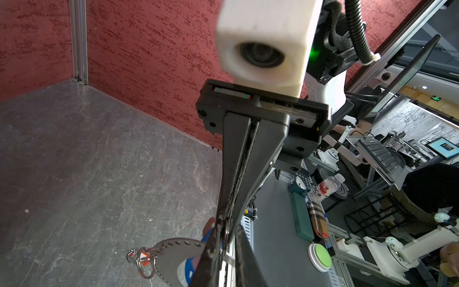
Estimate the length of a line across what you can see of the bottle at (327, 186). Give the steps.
Real size ~ 18.0 cm
Endpoints: (310, 198), (343, 176)
Size in the image = sqrt((343 - 310)**2 + (198 - 176)**2) = 40 px
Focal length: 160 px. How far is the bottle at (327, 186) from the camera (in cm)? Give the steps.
Depth = focal length * real size / size in the image = 160 * 18.0 / 40 = 72.0 cm
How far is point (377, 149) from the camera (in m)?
0.584
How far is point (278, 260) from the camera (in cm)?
54.0
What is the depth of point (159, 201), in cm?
49.1
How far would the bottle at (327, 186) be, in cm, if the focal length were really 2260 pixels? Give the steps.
Depth = focal length * real size / size in the image = 2260 * 18.0 / 40 = 1017.0 cm
